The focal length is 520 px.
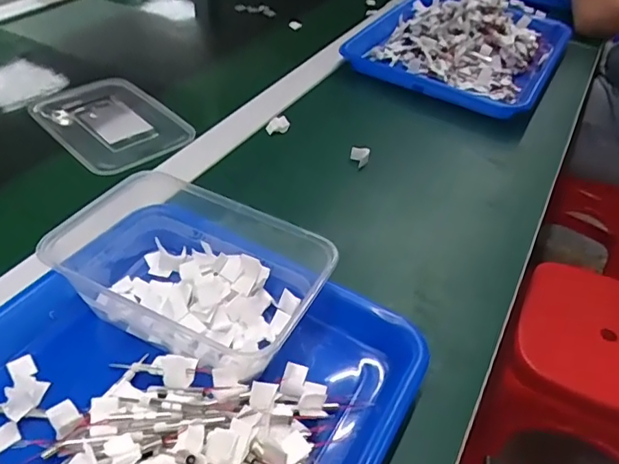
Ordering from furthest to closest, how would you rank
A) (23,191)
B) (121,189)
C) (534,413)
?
(534,413), (23,191), (121,189)

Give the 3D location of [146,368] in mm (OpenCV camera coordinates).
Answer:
(-100, 84, 319)

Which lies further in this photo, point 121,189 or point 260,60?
point 260,60

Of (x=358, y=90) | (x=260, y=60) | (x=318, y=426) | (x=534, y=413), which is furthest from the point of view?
(x=260, y=60)

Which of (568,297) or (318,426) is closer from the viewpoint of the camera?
(318,426)

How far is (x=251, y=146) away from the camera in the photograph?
544mm

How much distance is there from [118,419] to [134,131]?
34.1 cm

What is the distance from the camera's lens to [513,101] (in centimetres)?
65.2

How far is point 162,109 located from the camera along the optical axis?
1.865ft

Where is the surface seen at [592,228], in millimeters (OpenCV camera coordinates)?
(789, -9, 1443)

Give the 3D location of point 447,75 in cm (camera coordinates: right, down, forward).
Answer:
(18.0, -20.5, 67.7)

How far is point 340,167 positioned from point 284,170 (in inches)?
2.33

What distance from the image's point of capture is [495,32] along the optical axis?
71.4 centimetres

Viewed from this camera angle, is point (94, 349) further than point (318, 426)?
Yes

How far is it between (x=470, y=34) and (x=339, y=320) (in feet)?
1.727

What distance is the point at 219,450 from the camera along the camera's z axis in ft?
0.852

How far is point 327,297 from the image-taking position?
36.7 cm

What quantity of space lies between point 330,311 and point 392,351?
51 mm

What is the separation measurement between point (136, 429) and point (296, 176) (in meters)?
0.314

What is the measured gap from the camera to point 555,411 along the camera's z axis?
730 mm

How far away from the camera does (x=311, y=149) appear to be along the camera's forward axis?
52.9cm

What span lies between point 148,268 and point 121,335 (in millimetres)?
62

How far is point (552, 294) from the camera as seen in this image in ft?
2.644
